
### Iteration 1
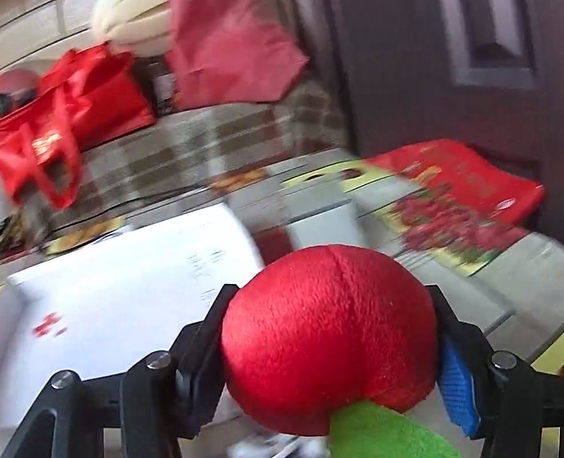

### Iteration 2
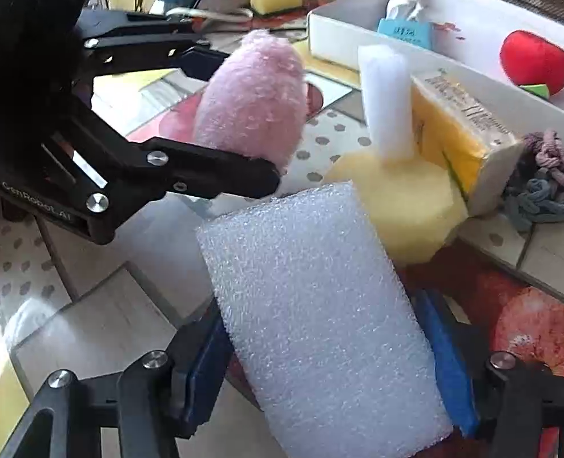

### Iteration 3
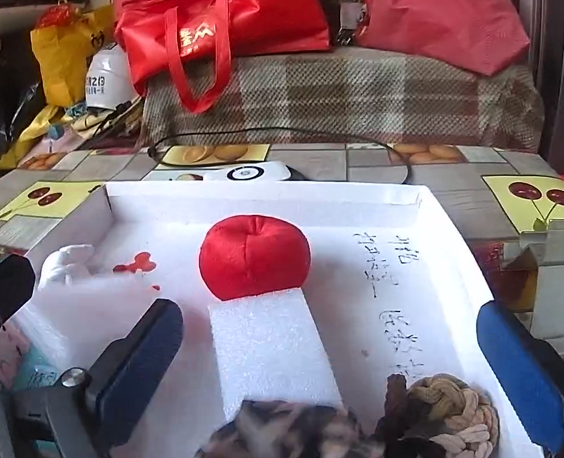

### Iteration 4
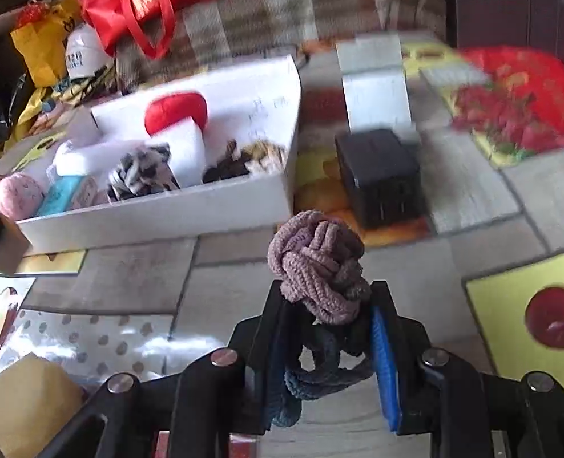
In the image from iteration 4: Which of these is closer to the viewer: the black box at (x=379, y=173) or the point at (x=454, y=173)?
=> The black box at (x=379, y=173)
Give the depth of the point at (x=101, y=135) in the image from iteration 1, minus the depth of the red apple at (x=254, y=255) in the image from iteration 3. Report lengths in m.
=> 0.427 m
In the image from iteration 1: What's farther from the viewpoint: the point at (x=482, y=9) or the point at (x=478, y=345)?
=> The point at (x=482, y=9)
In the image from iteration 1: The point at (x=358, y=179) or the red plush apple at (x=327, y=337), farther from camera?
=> The point at (x=358, y=179)
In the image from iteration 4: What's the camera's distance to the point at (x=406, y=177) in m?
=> 0.187 m
